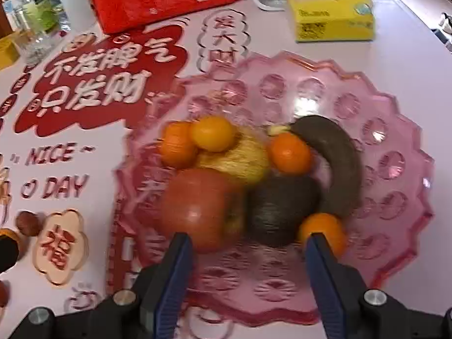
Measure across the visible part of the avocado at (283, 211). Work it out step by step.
Actual size ≈ 6.0 cm
Edges: (283, 175), (283, 245)
Size in the image = 245 - 175 = 70 px
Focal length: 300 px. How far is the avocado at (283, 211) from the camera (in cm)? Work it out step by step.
Distance from the camera = focal length · actual size / size in the image = 300 · 6.0 / 70 = 25.7 cm
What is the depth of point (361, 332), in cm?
6.8
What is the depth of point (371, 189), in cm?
25.9
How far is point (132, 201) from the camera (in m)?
0.230
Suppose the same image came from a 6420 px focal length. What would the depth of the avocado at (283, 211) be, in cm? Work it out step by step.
Distance from the camera = focal length · actual size / size in the image = 6420 · 6.0 / 70 = 550.3 cm
